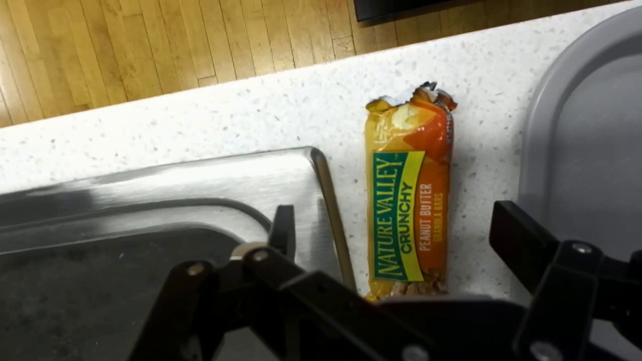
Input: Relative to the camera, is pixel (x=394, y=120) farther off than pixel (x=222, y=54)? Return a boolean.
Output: False
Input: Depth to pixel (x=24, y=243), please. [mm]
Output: 243 mm, roughly.
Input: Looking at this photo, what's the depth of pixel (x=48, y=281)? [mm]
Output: About 393 mm.
